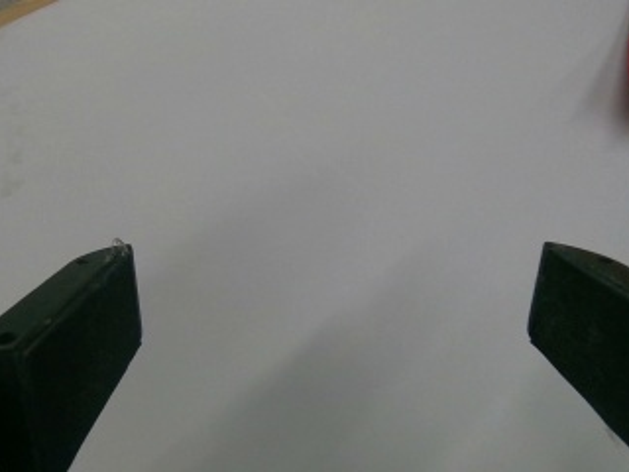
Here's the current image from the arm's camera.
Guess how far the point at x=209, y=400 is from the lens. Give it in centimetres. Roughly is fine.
14 centimetres
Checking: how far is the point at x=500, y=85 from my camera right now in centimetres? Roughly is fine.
22 centimetres
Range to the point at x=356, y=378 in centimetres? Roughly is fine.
14 centimetres
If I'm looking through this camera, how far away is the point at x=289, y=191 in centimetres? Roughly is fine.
19 centimetres
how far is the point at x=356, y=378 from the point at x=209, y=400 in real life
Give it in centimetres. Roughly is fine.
5 centimetres
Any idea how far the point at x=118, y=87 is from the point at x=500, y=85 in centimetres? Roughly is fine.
21 centimetres
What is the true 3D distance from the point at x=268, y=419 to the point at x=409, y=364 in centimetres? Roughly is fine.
5 centimetres
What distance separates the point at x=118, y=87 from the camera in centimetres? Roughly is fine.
25 centimetres
